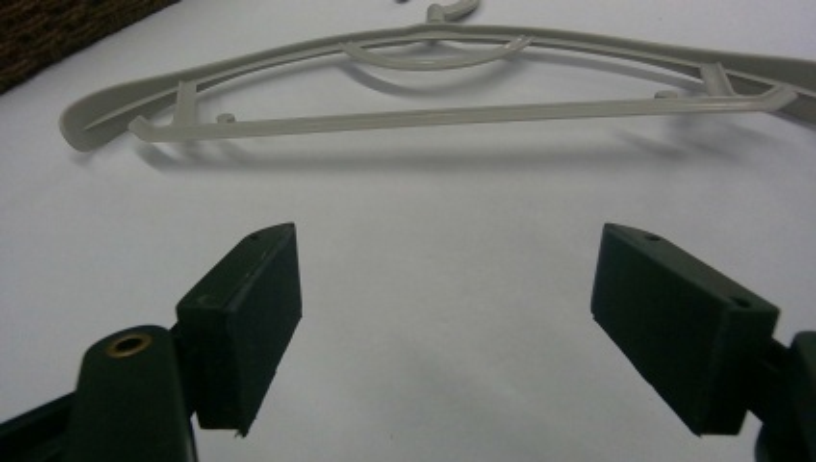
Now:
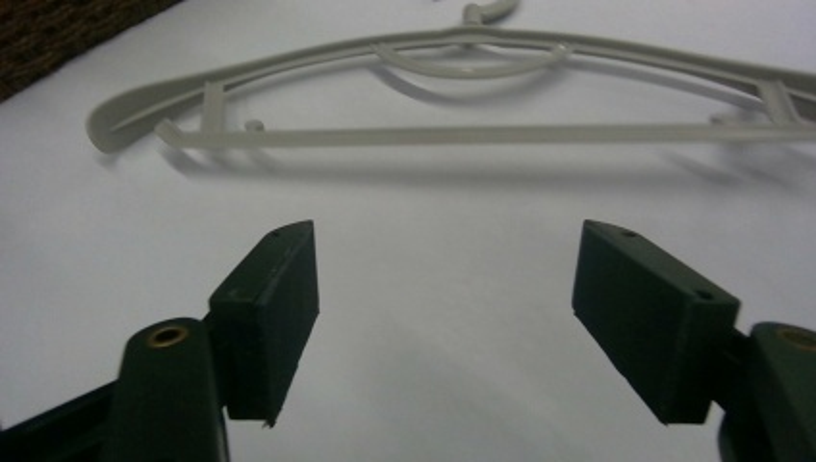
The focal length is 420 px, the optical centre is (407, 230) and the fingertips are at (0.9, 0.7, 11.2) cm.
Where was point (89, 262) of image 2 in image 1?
[63, 256]
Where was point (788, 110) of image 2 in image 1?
[726, 89]
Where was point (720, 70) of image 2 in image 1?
[664, 54]
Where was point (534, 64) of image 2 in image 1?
[494, 55]
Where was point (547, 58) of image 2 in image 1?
[506, 50]
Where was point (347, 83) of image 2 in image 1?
[317, 81]
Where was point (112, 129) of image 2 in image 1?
[86, 128]
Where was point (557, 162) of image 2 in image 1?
[518, 144]
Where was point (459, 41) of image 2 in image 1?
[423, 38]
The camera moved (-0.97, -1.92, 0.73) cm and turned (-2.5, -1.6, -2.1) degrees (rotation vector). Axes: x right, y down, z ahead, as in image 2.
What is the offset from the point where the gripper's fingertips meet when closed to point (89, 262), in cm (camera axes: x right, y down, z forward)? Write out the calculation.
Match in image 1: (63, 256)
Lens distortion: small
Corrected for the turn = (63, 256) rotated by (2.5, 1.6, 2.1) degrees = (82, 225)
Shift in y = 225 - 262 = -37 px
Pixels from centre = 225 - 230 = -5 px
Depth = (focal length × move down - pixels from centre × move ahead) / shift = (420 × (-1.92) - (-5) × 0.73) / (-37) = (-806.4 - (-3.65)) / (-37) = -802.75 / (-37) = 21.7 cm
Right of the camera ≈ -16.6 cm
Down from the camera ≈ 1.7 cm
Offset = (right, down, depth) - fingertips = (-16.6, 1.7, 21.7) - (0.9, 0.7, 11.2) = (-17.5, 1.0, 10.5) cm
Between the fingers? no
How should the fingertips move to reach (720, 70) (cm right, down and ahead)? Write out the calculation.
Match in image 1: (664, 54)
Lens distortion: small
Corrected for the turn = (664, 54) rotated by (2.5, 1.6, 2.1) degrees = (693, 39)
Shift in y = 39 - 70 = -31 px
Pixels from centre = 39 - 230 = -191 px
Depth = (focal length × move down - pixels from centre × move ahead) / shift = (420 × (-1.92) - (-191) × 0.73) / (-31) = (-806.4 - (-139.43)) / (-31) = -666.97 / (-31) = 21.5 cm
Right of the camera ≈ 16.2 cm
Down from the camera ≈ -8.3 cm
Offset = (right, down, depth) - fingertips = (16.2, -8.3, 21.5) - (0.9, 0.7, 11.2) = (15.3, -9.0, 10.3) cm
Between the fingers? no
